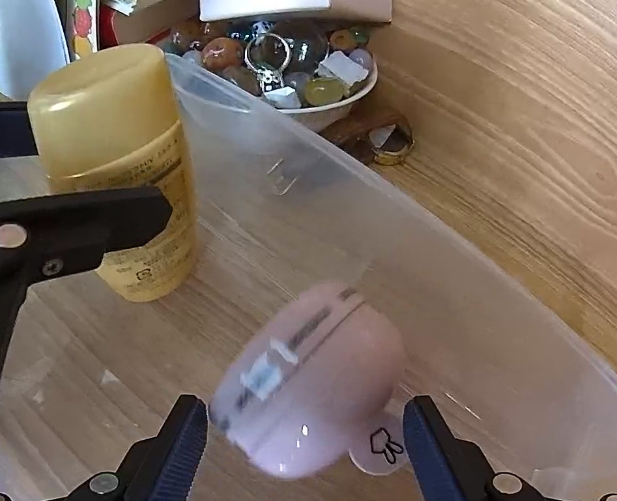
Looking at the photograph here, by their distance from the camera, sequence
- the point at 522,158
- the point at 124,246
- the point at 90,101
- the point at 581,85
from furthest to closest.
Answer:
1. the point at 522,158
2. the point at 581,85
3. the point at 124,246
4. the point at 90,101

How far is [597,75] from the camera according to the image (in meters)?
0.15

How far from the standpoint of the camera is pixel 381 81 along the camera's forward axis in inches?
9.01

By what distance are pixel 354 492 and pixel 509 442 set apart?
0.243ft

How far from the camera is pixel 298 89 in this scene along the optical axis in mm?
176

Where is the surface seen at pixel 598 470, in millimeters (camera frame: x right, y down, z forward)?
(121, 84, 115)

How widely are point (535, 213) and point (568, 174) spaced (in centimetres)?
3.7

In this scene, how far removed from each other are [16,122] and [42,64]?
0.14 metres

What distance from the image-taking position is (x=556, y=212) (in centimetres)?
21.4

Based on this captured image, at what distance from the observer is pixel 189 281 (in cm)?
17.5

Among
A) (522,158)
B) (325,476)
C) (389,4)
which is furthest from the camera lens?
(522,158)

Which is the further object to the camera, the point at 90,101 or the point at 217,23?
the point at 217,23

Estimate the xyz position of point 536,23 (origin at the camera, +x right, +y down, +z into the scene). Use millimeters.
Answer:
(112, -118, 155)

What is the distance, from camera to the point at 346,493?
135mm

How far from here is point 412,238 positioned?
0.397 feet

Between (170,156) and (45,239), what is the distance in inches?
2.02

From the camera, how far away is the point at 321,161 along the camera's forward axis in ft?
0.42

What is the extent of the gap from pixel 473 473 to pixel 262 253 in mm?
136

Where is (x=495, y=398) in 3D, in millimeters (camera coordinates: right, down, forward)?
(75, 56, 139)

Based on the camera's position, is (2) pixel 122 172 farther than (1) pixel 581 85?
No

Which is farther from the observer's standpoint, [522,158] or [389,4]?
[522,158]

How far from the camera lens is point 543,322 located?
0.339ft
